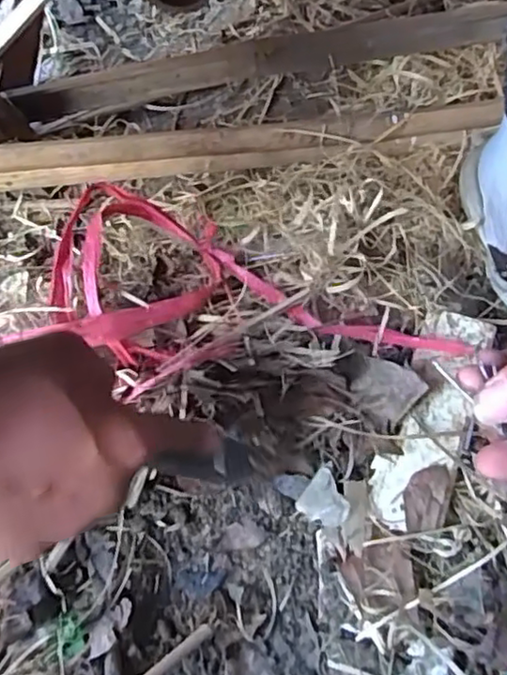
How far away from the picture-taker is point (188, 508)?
432 mm

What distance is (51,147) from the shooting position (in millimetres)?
472

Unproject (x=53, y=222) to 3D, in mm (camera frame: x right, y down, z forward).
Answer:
(-164, -96, 534)

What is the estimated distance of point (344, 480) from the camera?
0.407 meters

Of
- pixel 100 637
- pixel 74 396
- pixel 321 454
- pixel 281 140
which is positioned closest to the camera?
pixel 74 396

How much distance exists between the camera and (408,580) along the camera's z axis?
376 millimetres

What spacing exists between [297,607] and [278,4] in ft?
1.782

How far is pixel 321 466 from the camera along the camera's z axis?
1.383 feet

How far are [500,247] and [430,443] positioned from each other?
0.142m

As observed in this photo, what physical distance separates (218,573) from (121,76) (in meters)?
0.381

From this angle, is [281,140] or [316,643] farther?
[281,140]

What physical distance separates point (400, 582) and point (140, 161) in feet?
1.141

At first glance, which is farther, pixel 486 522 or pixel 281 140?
pixel 281 140

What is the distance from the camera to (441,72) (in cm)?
50.3

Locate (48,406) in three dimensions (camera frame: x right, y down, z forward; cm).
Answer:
(-8.6, 2.8, 28.1)

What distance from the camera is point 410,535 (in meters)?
0.396

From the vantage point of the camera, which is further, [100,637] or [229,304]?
[229,304]

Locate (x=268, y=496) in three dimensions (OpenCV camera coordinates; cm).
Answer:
(1.1, 10.3, 43.0)

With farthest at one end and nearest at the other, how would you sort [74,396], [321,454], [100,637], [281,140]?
[281,140]
[321,454]
[100,637]
[74,396]

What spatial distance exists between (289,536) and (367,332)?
0.142 metres

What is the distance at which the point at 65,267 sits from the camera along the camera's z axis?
42.3 centimetres

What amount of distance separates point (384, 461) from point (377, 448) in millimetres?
11

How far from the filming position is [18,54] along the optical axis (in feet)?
1.893
